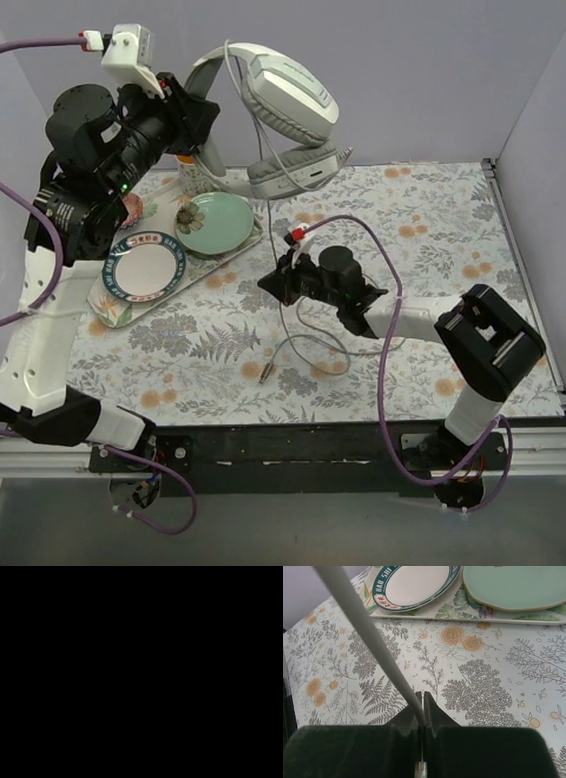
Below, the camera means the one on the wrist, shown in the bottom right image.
Q: distance camera the spot at (x=439, y=649)
Give it in inches. Leave out the unit.
A: 11.7
Q: What distance separates the spot at (x=535, y=698) from the camera in inches? Leave out the unit.
A: 8.6
Q: Guess how far the spot at (x=286, y=729) is from the lens. Give it in inches. Leave out the unit.
A: 13.1
Q: What is the Euclidean distance between the spot at (x=535, y=698) and the spot at (x=286, y=729) in inches? Leave out the unit.
A: 17.0
Q: Which is nearer in depth, the spot at (x=465, y=648) or the spot at (x=329, y=692)?
A: spot at (x=465, y=648)
Q: Which is farther away in this picture, the spot at (x=336, y=720) or the spot at (x=549, y=641)?
A: spot at (x=336, y=720)
Q: dist the spot at (x=465, y=648) to the spot at (x=329, y=692) in inches? Leave out the unit.
A: 10.7
Q: what is distance between the spot at (x=439, y=649) and the spot at (x=549, y=641)
Give it in inches. Leave out the unit.
A: 6.4
